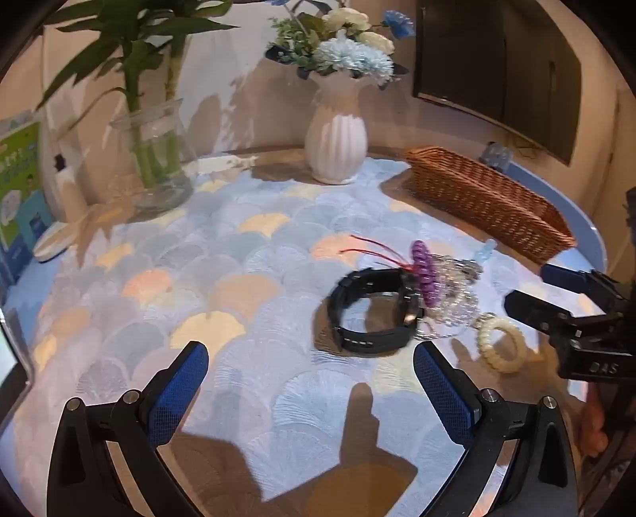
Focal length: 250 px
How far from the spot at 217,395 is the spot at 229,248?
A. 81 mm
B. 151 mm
B
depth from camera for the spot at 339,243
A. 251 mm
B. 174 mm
A
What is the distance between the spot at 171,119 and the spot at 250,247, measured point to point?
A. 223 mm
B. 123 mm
A
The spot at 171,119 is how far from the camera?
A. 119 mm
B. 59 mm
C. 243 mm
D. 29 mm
C
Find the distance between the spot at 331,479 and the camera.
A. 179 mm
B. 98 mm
B
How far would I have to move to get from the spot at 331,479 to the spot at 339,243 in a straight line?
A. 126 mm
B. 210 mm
B
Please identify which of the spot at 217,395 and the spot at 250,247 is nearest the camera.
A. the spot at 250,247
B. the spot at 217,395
B
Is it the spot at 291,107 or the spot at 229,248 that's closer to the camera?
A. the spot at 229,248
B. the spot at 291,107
A
